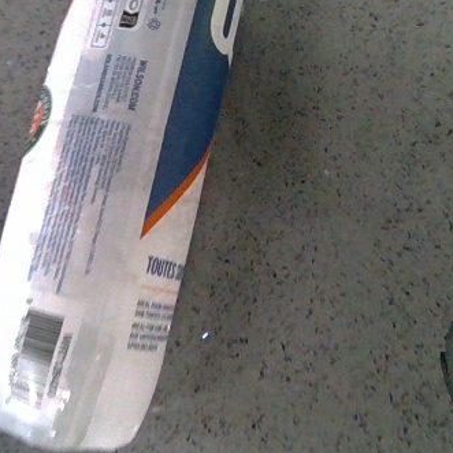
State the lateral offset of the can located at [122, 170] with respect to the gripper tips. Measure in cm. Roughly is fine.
Compared with the fingertips, the can located at [122, 170] sits off to the side by 2 cm to the left.
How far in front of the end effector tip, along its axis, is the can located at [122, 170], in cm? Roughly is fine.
For the fingertips to be even with the can located at [122, 170], the arm must advance 10 cm.
